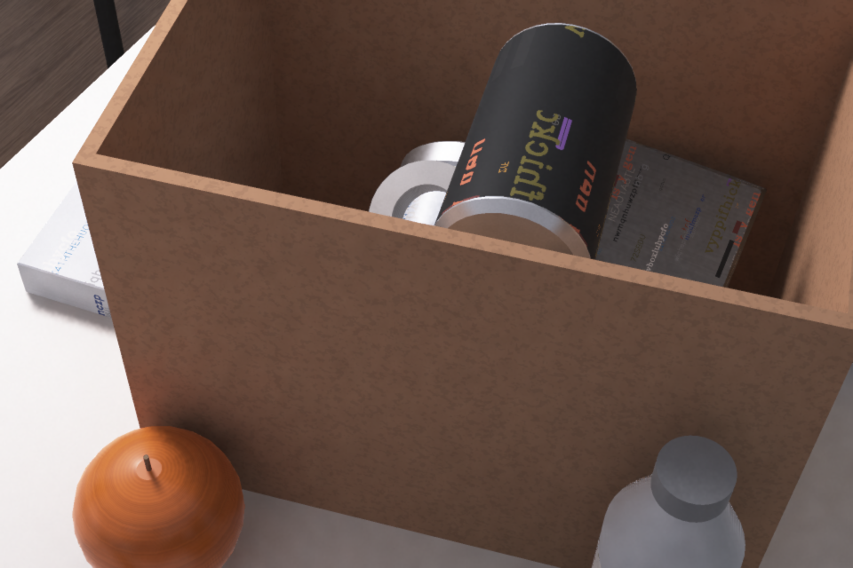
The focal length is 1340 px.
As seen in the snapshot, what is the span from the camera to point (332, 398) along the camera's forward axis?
1.936 feet

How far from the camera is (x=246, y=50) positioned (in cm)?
66.9

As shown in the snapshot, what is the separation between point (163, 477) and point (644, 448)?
21.2cm

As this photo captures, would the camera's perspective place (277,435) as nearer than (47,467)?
Yes

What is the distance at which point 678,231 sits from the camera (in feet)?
2.228

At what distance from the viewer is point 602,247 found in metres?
0.693

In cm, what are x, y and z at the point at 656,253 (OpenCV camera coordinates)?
(11.7, -1.6, 68.4)

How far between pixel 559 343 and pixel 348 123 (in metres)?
0.262

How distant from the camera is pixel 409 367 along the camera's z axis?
21.95 inches

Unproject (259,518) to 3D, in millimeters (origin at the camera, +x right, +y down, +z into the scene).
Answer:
(-83, 117, 665)

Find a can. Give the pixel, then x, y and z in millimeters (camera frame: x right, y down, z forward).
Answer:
[545,142], at (47, -57, 534)

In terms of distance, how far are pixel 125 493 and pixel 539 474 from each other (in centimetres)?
18.3

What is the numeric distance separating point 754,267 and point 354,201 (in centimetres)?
23.1

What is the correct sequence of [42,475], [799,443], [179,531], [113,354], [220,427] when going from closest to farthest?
1. [799,443]
2. [179,531]
3. [220,427]
4. [42,475]
5. [113,354]

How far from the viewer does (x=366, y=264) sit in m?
0.513

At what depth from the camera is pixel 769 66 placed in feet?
2.080

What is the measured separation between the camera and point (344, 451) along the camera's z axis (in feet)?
2.040

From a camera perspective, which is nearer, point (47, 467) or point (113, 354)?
point (47, 467)
